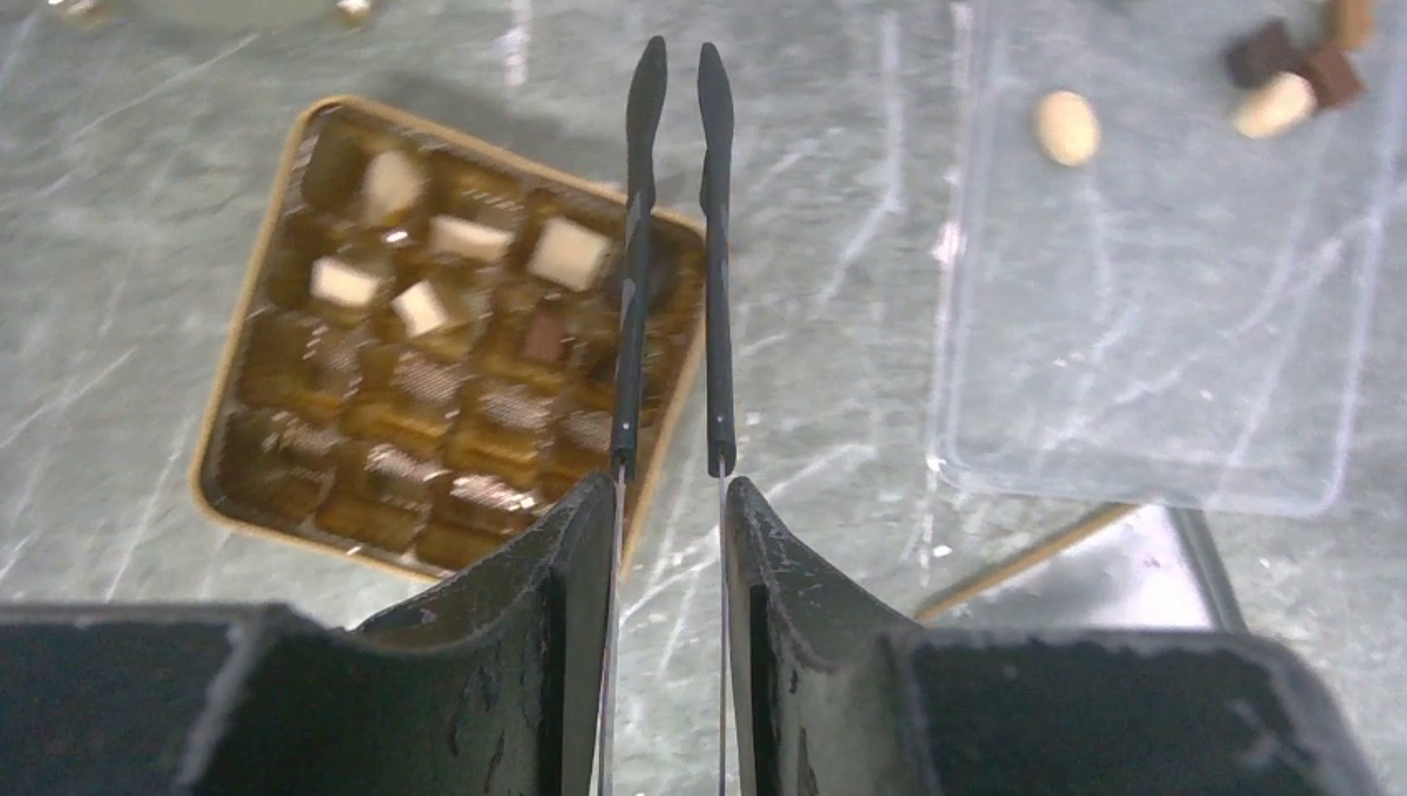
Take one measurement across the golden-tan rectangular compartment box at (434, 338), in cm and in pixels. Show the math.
Physical size ≈ 17.9 cm
Opposite edges: (372, 559), (489, 144)
Apparent size = sqrt((489 - 372)^2 + (559 - 144)^2) = 431 px
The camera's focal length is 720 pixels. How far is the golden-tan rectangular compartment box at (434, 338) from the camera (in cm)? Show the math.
Distance from the camera = focal length * physical size / apparent size = 720 * 17.9 / 431 = 29.9 cm
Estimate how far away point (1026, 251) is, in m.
0.383
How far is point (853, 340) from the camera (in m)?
0.375
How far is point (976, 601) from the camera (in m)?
0.395
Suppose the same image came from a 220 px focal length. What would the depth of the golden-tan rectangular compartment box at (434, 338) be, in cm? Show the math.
Distance from the camera = focal length * physical size / apparent size = 220 * 17.9 / 431 = 9.1 cm
